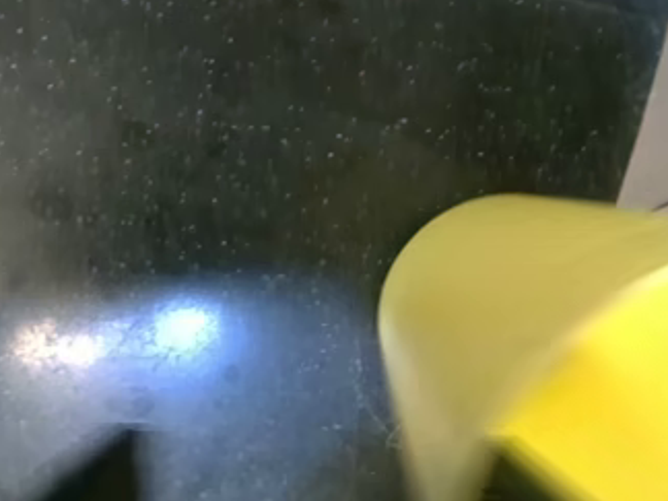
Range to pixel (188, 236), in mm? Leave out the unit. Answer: 150
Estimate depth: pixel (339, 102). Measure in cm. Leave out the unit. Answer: 15.3
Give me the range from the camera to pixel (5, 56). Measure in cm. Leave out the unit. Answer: 13.1
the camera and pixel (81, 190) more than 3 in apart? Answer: yes
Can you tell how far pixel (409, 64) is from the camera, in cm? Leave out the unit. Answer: 15.6
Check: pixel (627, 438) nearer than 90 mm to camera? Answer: no
